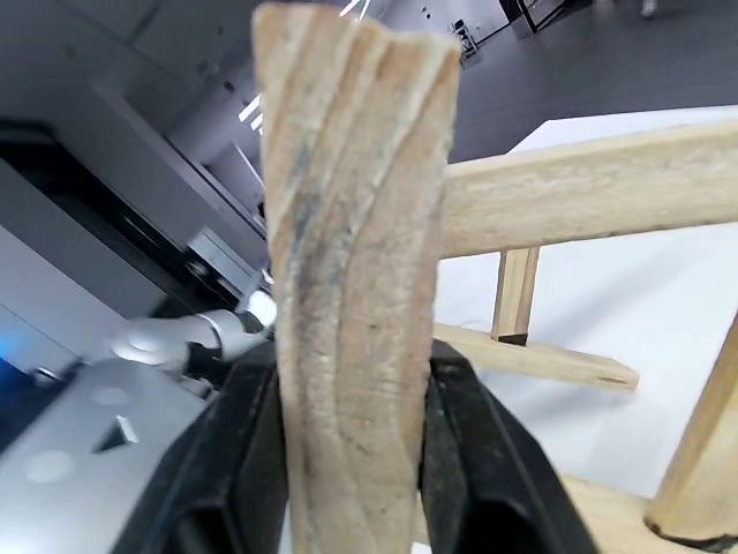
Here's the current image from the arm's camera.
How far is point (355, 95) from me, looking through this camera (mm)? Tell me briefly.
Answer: 61 millimetres.
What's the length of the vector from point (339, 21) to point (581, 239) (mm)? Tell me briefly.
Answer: Close to 68 millimetres.
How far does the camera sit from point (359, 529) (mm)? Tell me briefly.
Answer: It's about 76 millimetres away.
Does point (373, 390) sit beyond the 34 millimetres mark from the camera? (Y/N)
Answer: Y
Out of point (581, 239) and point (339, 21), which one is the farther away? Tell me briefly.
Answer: That's point (581, 239).
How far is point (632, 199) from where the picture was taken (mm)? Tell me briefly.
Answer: Around 78 millimetres.
